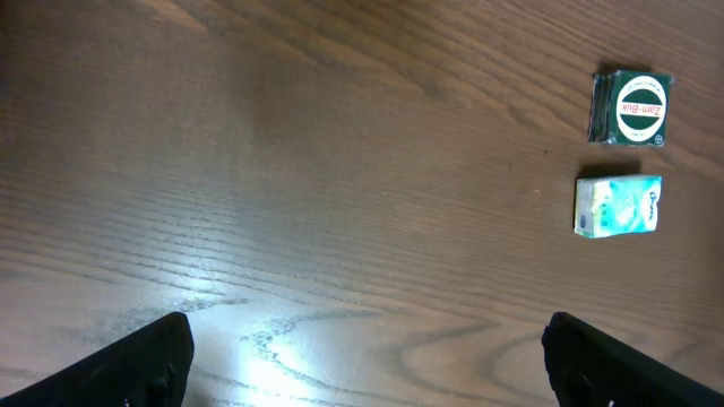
> is the green tissue pack at pixel 617,199 left of the jaws
nope
> Advance the TCP 50 centimetres along its approach direction: would it remain short of the green tissue pack at pixel 617,199?
nope
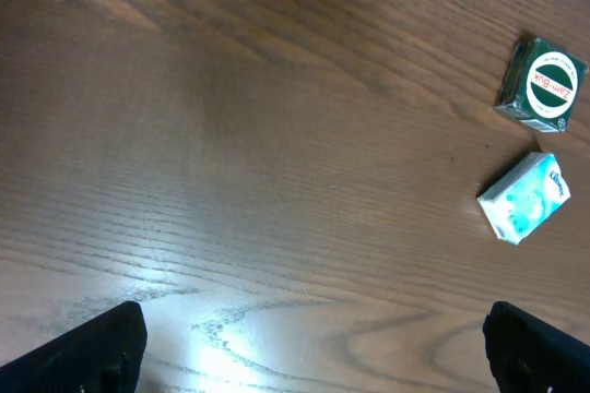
> is the green pack at pixel 545,74 left of the jaws
nope
> Advance the TCP 50 centimetres along its approach direction: would it remain short of the green pack at pixel 545,74?
nope
